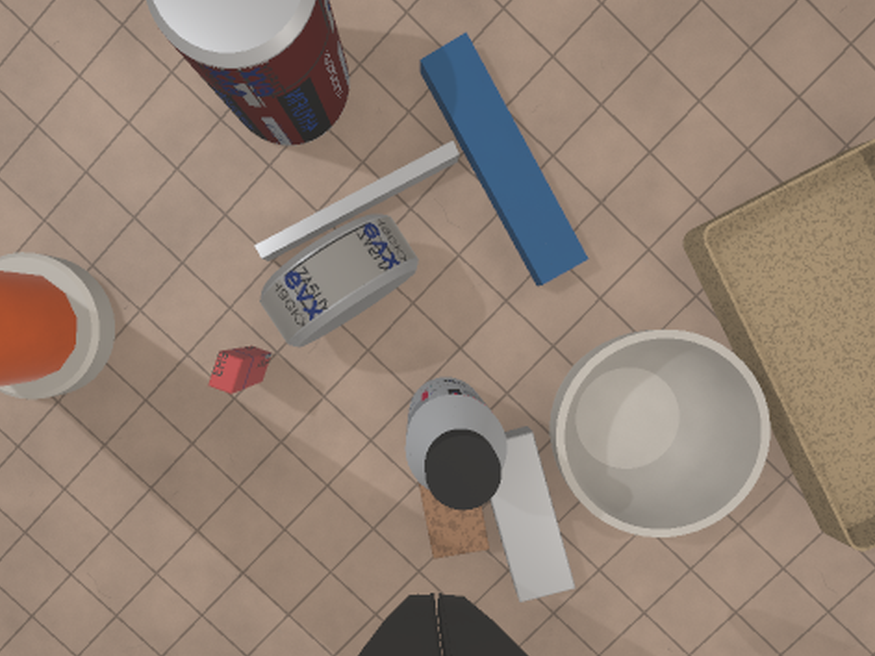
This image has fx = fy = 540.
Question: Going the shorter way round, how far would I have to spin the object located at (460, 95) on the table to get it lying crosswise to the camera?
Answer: 61°

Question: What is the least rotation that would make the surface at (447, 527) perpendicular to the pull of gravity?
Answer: 0°

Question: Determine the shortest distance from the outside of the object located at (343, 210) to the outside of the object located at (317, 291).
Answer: 1.7 centimetres

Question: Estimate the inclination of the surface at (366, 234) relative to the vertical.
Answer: 52°

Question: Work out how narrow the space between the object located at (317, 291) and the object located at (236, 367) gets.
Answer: 2.2 centimetres

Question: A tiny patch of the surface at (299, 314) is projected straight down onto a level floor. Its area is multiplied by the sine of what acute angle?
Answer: 57°

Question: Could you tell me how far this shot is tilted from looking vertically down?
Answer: 2°

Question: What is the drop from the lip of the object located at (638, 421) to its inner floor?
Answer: 4.8 centimetres

